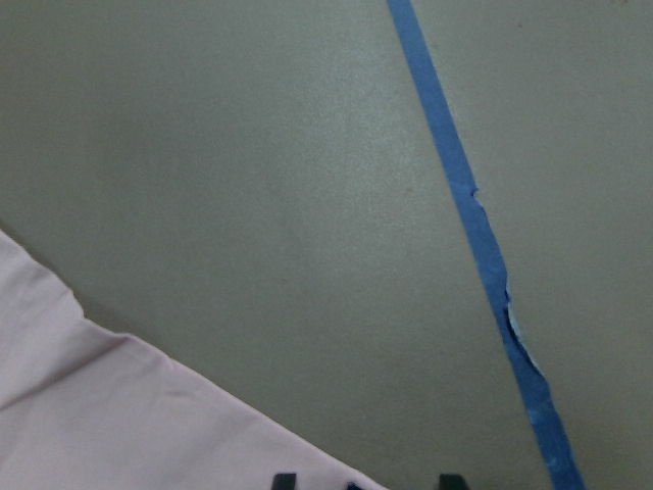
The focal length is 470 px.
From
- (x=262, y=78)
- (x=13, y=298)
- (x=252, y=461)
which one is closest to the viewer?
(x=252, y=461)

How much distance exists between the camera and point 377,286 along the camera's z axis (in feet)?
0.57

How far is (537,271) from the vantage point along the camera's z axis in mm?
173

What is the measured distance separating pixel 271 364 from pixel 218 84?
0.398 ft

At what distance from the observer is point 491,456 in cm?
15.6

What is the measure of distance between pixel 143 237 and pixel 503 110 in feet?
0.50

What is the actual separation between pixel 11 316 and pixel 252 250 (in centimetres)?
9.4

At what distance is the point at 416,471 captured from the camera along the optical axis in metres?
0.16

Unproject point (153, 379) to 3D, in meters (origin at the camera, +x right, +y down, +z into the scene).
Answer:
(-0.063, 0.049, 0.171)

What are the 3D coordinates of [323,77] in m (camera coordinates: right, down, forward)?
(-0.002, -0.071, 0.202)

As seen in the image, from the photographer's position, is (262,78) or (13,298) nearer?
(13,298)

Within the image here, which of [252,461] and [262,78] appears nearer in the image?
[252,461]

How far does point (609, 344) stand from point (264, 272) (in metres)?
0.12

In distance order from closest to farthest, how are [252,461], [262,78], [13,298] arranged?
[252,461] → [13,298] → [262,78]

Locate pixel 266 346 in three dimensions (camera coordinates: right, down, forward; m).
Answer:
(-0.022, 0.037, 0.172)

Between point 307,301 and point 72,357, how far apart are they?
89 mm

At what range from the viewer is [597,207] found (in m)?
0.18

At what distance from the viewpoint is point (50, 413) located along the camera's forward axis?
0.17m

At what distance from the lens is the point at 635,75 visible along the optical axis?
193mm

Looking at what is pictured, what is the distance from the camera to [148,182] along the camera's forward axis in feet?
0.64

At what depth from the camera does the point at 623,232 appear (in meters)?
0.17

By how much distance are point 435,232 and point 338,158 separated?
0.160 ft

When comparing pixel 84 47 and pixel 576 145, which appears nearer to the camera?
pixel 576 145
